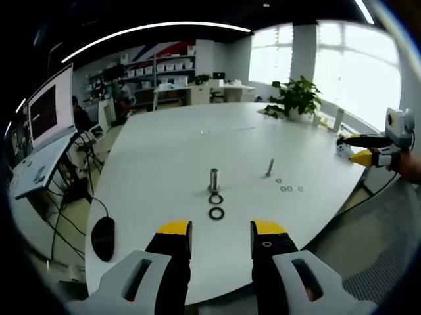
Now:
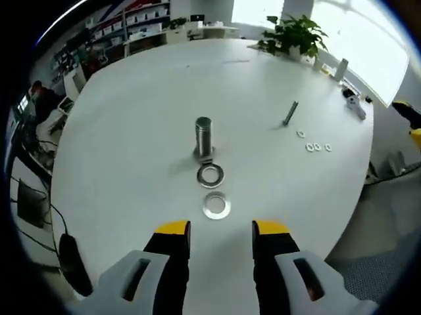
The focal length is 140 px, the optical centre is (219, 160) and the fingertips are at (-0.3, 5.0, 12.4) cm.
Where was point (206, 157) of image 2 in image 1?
[214, 190]
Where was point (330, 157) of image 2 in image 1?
[301, 195]
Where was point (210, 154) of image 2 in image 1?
[216, 189]
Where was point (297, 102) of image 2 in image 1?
[272, 160]
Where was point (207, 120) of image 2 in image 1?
[216, 170]
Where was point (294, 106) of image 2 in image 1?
[271, 163]
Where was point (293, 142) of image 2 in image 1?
[272, 185]
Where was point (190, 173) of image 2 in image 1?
[204, 198]
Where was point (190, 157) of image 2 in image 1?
[205, 189]
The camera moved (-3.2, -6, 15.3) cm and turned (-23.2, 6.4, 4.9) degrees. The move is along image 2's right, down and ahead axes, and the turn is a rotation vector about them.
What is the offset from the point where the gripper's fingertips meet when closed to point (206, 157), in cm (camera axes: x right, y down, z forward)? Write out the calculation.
Match in image 1: (214, 190)
Lens distortion: small
Without the rotation = (214, 190) rotated by (23.2, -6.4, -4.9) degrees = (198, 134)
Shift in y = 134 - 157 = -23 px
Pixels from centre = 134 - 160 = -26 px
Depth = (focal length · move down - pixels from centre · move ahead) / shift = (140 · (-6) - (-26) · 15.3) / (-23) = (-840 - (-397.8)) / (-23) = -442.2 / (-23) = 19.2 cm
Right of the camera = (x - centre x) · depth / focal length = (206 - 219) · 19.2 / 140 = -1.8 cm
Down from the camera = (y - centre y) · depth / focal length = (157 - 160) · 19.2 / 140 = -0.4 cm
Offset = (right, down, depth) - fingertips = (-1.8, -0.4, 19.2) - (-0.3, 5.0, 12.4) = (-1.5, -5.4, 6.8) cm
Between the fingers? no
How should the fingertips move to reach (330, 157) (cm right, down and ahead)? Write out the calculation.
Match in image 1: (301, 195)
Lens distortion: too large to triangulate
Depth ≈ 22.4 cm
Right of the camera ≈ 23.2 cm
Down from the camera ≈ -0.6 cm
Offset = (right, down, depth) - fingertips = (23.2, -0.6, 22.4) - (-0.3, 5.0, 12.4) = (23.5, -5.6, 10.0) cm
Between the fingers? no
